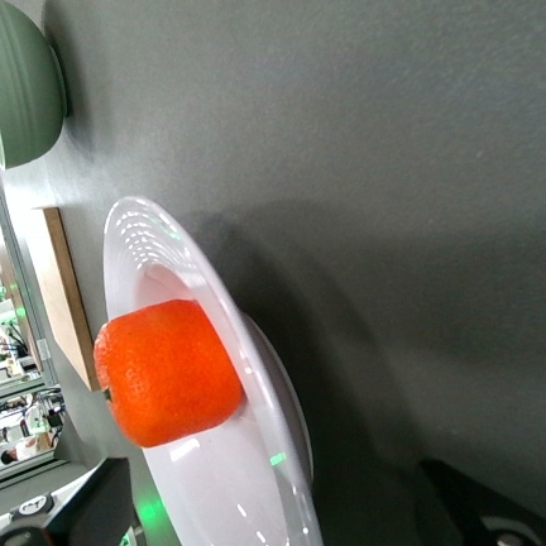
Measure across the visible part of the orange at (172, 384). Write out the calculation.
True span ~ 5.7 cm
Edges: (142, 309), (191, 433)
Apparent span = sqrt((191 - 142)**2 + (433 - 309)**2) = 133 px
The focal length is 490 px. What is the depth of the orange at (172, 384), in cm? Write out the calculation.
Distance from the camera = focal length * true span / apparent span = 490 * 5.7 / 133 = 21.0 cm
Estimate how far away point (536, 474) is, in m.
0.11
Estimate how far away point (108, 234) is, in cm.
23.7
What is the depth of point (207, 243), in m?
0.23
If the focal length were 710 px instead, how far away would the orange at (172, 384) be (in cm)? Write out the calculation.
Distance from the camera = focal length * true span / apparent span = 710 * 5.7 / 133 = 30.4 cm
